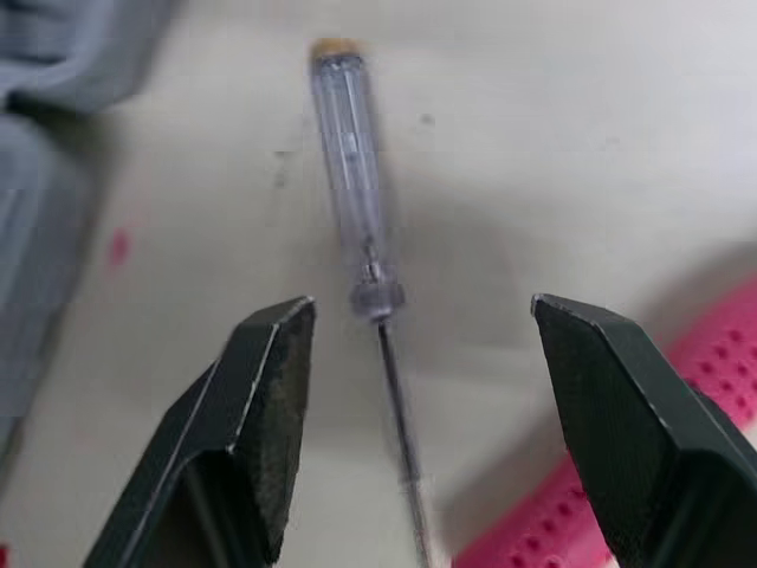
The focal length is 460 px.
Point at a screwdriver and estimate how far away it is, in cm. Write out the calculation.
Location: (337, 64)
Edge pixels: (352, 307), (404, 298)
Span in pixels = sqrt((404 - 352)**2 + (307 - 298)**2) = 53 px
True span ~ 1.4 cm
Depth = focal length * true span / span in pixels = 460 * 1.4 / 53 = 12.2 cm
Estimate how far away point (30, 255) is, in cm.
10.6
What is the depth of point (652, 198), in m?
0.123
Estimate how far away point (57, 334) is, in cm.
12.0
